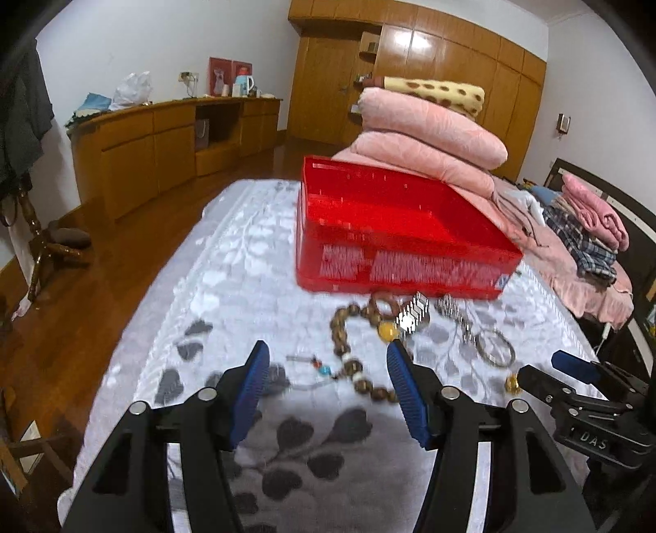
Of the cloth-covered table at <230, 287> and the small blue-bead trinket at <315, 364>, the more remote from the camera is the cloth-covered table.
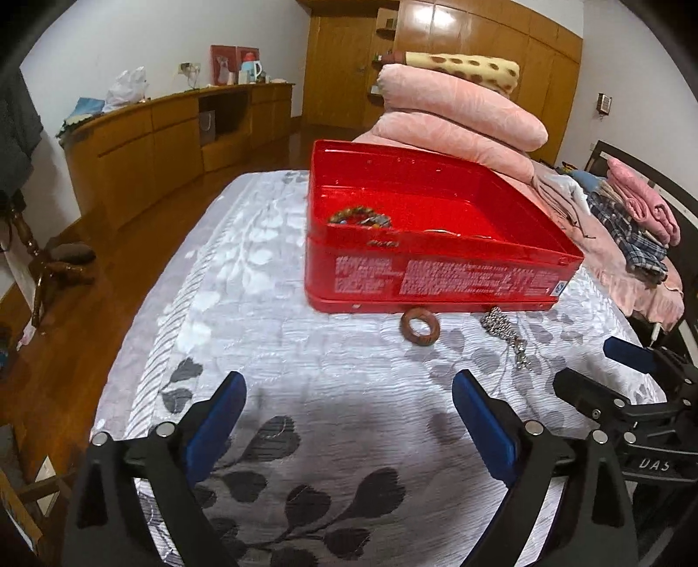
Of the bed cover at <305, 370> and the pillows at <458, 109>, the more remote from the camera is the pillows.
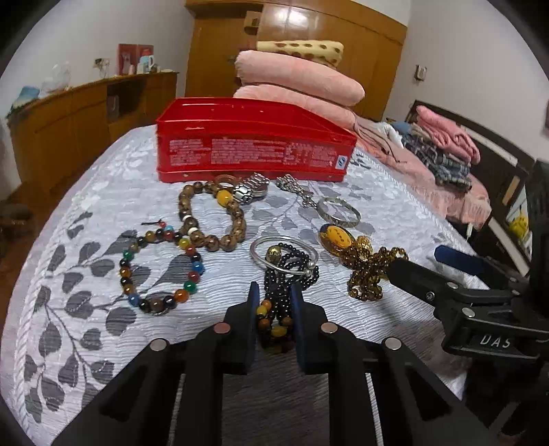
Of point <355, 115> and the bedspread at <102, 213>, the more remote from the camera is point <355, 115>.
